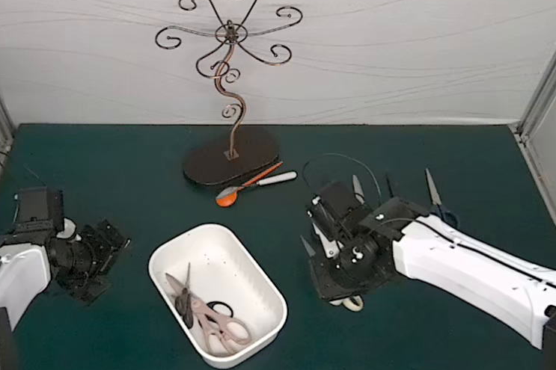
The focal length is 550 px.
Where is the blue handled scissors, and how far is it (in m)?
(435, 197), 1.115 m
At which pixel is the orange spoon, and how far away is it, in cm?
(226, 197), 110.8 cm
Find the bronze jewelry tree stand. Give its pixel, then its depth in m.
(239, 157), 1.165 m
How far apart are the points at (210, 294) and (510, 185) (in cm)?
66.5
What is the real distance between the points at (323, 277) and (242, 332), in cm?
21.1
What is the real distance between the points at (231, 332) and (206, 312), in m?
0.054
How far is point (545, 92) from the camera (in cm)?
116.2
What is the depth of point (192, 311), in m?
0.941
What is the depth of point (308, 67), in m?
1.180
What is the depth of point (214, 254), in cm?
102.5
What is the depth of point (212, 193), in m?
1.124
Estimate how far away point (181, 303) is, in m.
0.917
